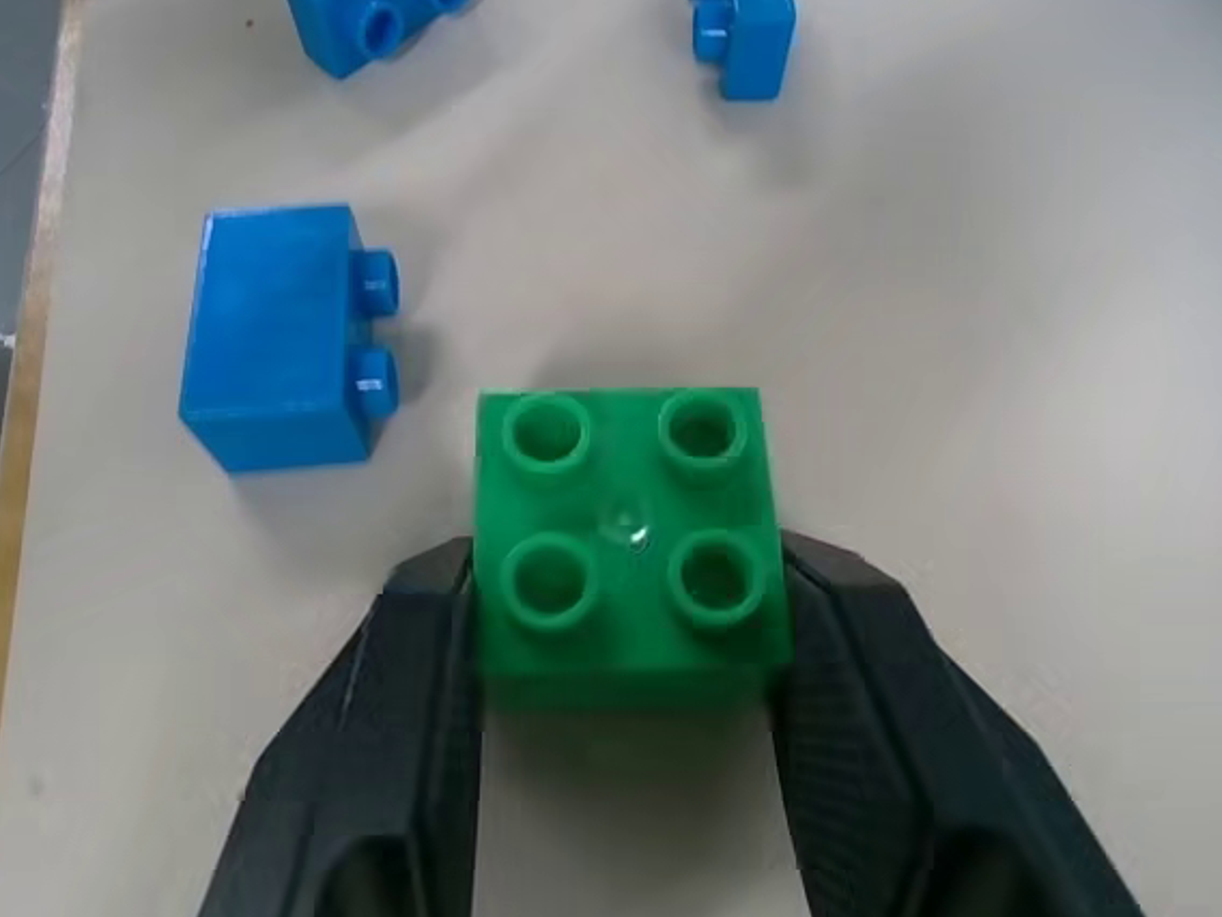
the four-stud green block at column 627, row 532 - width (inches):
1
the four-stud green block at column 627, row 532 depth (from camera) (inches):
3
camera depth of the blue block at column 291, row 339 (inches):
4
